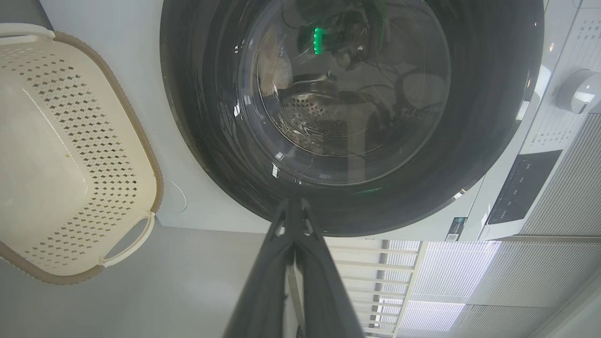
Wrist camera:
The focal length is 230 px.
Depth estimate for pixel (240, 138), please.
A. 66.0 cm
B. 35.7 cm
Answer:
B. 35.7 cm
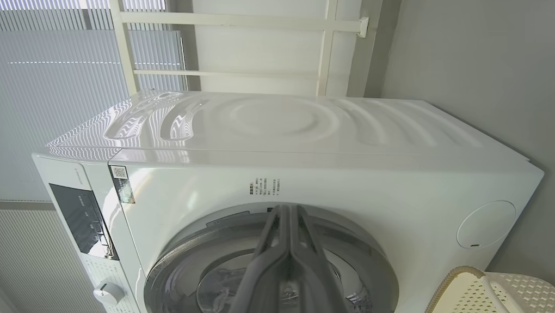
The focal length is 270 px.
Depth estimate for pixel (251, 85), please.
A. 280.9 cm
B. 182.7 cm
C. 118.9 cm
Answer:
C. 118.9 cm
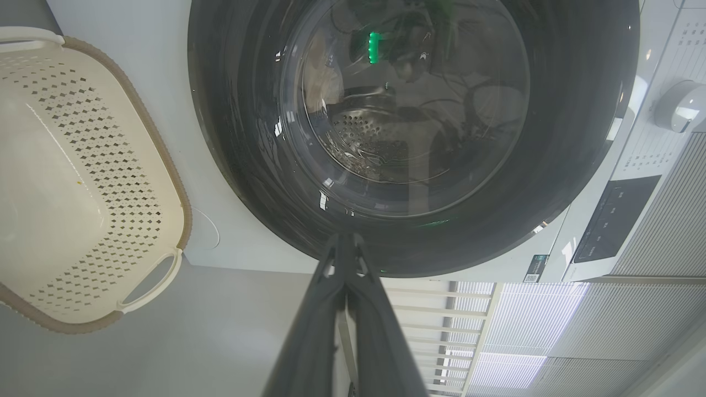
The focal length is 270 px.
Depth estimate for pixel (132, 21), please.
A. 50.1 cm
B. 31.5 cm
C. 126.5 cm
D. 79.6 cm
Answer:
B. 31.5 cm
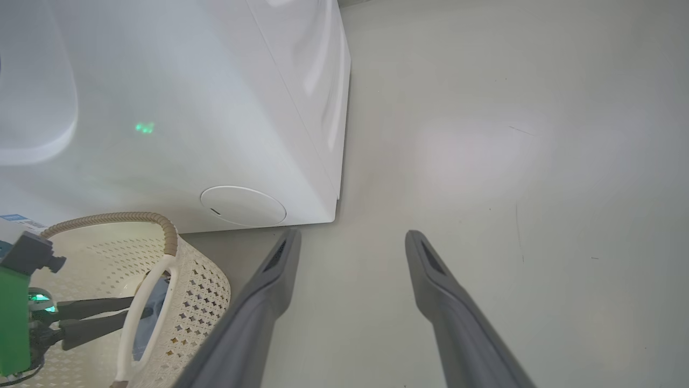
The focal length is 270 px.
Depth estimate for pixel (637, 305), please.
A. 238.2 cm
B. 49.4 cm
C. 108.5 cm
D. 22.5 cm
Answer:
D. 22.5 cm
